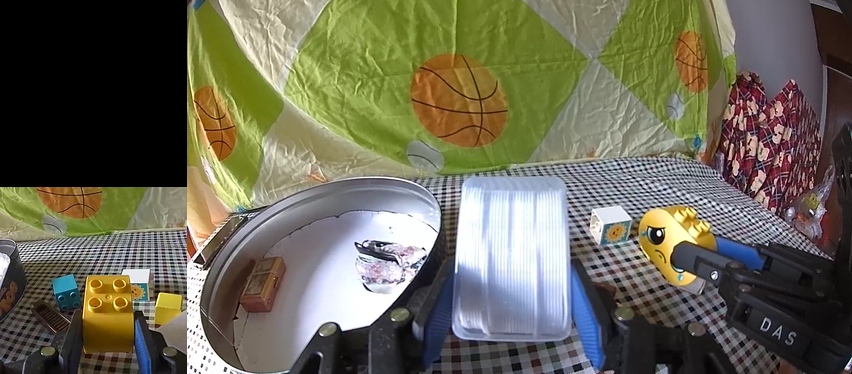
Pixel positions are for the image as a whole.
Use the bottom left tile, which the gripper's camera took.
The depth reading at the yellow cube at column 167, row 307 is nineteen centimetres.
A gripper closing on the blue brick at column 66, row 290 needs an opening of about three centimetres.
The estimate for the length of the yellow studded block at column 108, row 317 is five centimetres.
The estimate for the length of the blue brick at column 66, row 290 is five centimetres.
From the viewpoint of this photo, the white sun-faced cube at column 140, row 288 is twenty-three centimetres away.
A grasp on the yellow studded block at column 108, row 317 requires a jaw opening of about three centimetres.
